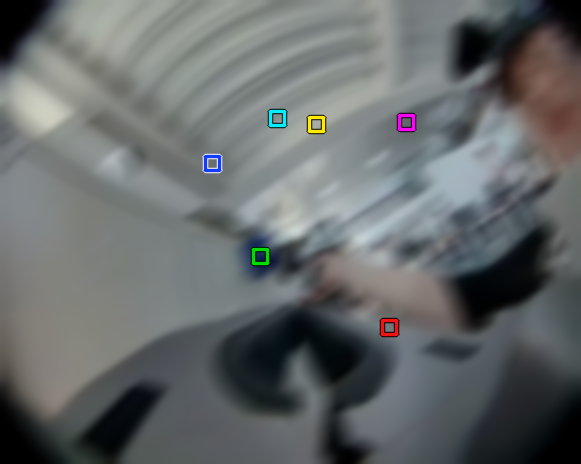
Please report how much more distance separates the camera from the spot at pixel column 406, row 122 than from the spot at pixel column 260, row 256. 376.6 centimeters.
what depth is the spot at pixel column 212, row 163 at 116.0 centimeters.
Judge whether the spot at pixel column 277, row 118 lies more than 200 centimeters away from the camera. No.
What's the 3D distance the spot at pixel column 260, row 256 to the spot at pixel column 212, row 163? 122.9 centimeters.
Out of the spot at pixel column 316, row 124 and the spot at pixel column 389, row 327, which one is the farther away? The spot at pixel column 316, row 124.
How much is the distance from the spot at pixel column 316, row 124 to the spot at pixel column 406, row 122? 660.8 centimeters.
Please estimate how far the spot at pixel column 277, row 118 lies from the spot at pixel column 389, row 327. 142.0 centimeters.
